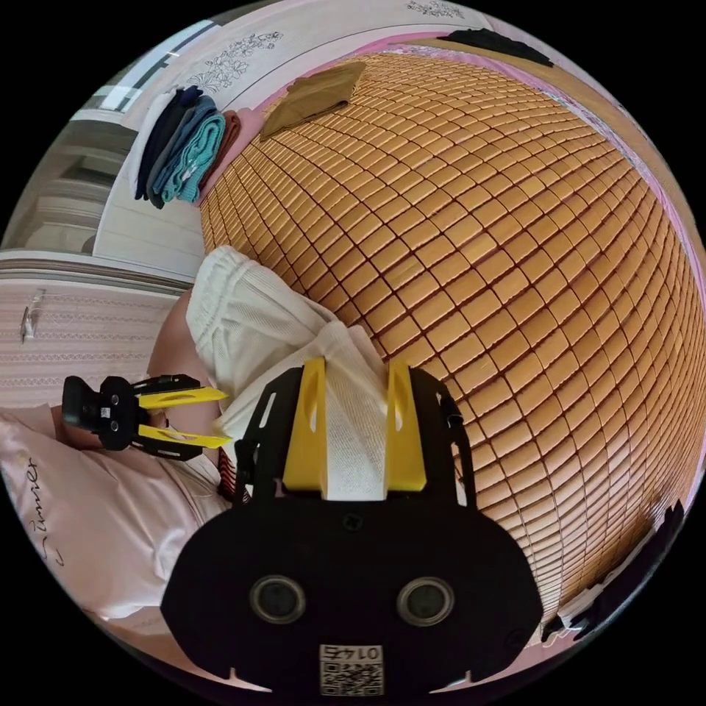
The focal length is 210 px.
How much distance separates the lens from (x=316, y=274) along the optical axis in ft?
0.69

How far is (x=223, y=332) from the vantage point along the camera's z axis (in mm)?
202

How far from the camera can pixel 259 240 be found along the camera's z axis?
0.819ft

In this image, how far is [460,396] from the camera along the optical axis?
157 mm

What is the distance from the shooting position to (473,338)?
0.502 ft

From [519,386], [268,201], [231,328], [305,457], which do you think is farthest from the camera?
[268,201]

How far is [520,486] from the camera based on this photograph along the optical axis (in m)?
0.13

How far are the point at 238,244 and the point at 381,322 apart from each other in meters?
0.27

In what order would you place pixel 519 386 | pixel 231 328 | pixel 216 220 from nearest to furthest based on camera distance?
1. pixel 519 386
2. pixel 231 328
3. pixel 216 220

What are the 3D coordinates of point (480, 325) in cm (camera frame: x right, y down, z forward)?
(10.4, -2.8, 15.1)

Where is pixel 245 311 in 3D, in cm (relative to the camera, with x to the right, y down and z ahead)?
(-10.6, -4.6, 18.1)

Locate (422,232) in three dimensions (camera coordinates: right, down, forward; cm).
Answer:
(6.4, -11.9, 16.6)

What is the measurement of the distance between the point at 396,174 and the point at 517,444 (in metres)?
0.29

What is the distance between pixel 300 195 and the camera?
0.22m

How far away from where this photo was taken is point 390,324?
181 millimetres

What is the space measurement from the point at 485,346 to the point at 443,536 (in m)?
0.15

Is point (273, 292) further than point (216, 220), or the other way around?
point (216, 220)

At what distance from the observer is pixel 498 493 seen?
0.14 meters

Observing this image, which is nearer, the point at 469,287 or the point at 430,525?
the point at 430,525

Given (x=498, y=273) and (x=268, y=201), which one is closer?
(x=498, y=273)

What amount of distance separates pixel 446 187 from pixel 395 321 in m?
0.15

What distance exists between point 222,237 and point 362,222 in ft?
0.94

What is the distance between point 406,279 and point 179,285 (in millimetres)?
1608
